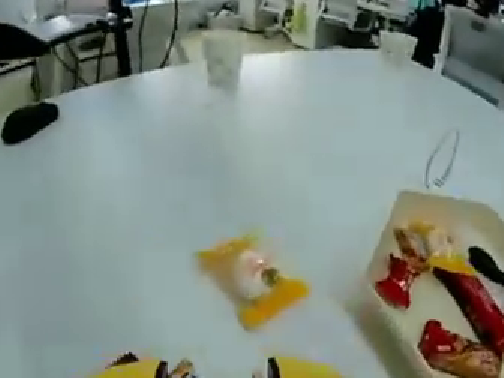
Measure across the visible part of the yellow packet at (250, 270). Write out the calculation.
Physical size ≈ 6.2 cm
Edge pixels: (228, 240), (279, 311)
Size in pixels = √((279 - 228)² + (311 - 240)²) = 87 px
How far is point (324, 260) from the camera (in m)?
0.234
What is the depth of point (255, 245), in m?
0.226
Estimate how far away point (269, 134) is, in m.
0.373
